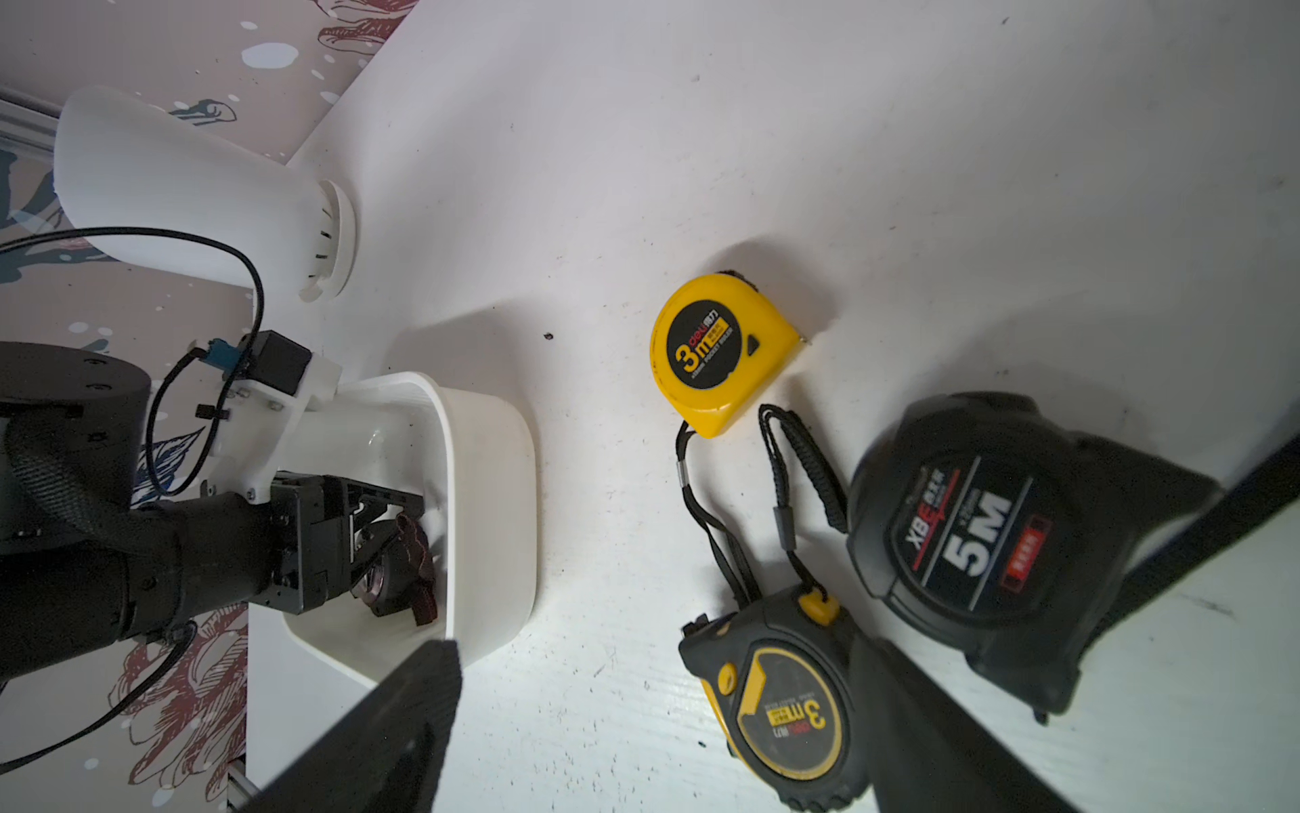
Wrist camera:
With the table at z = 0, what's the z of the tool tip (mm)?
114

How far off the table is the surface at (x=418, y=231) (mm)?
0

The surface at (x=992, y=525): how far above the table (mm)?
40

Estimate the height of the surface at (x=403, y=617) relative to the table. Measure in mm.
22

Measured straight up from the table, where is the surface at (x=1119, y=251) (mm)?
0

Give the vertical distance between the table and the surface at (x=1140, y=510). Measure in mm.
35

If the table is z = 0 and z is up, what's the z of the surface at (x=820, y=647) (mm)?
33

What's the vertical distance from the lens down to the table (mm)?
195

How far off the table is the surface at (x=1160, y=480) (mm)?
33

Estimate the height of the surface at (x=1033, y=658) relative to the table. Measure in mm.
38

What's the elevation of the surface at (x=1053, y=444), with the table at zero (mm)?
38

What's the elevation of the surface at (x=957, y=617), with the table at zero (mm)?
40

